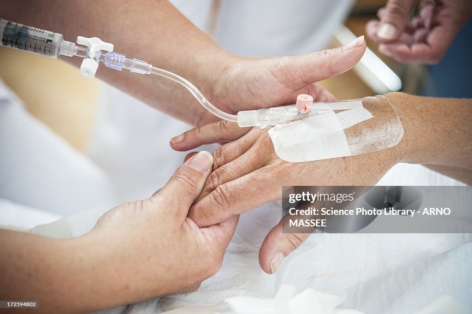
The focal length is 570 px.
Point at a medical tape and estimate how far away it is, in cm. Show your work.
Location: (334, 132)
Edges: (273, 143), (398, 121)
Size in the image = √((398 − 273)² + (143 − 121)²) = 127 px
Physical size ≈ 8.4 cm
Depth = focal length × physical size ÷ size in the image = 570 × 8.4 ÷ 127 = 37.7 cm
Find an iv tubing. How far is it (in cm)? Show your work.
Location: (195, 94)
Edges: (152, 66), (236, 121)
Size in the image = √((236 − 152)² + (121 − 66)²) = 100 px
Physical size ≈ 7.2 cm
Depth = focal length × physical size ÷ size in the image = 570 × 7.2 ÷ 100 = 41.0 cm
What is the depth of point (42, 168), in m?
0.459
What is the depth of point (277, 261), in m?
0.360
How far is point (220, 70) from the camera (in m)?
0.435
